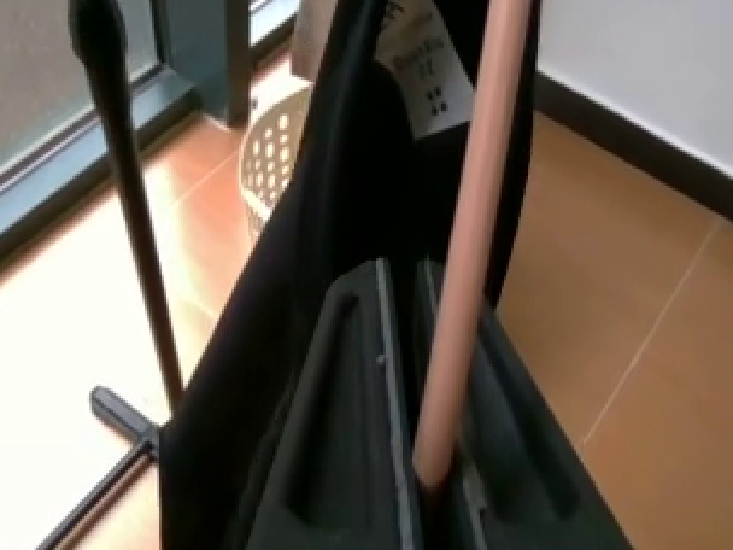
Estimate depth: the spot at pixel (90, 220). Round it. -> about 55 inches
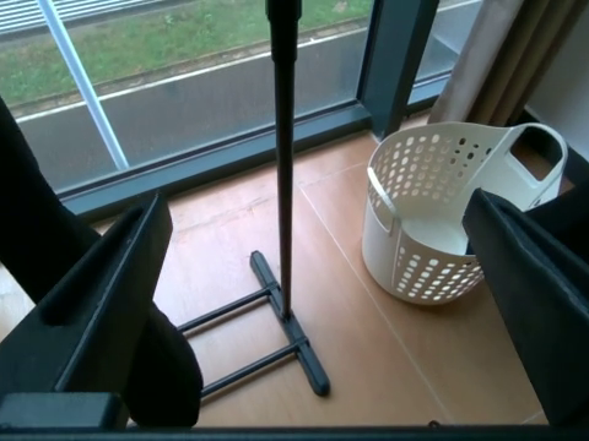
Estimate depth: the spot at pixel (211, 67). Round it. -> about 42 inches
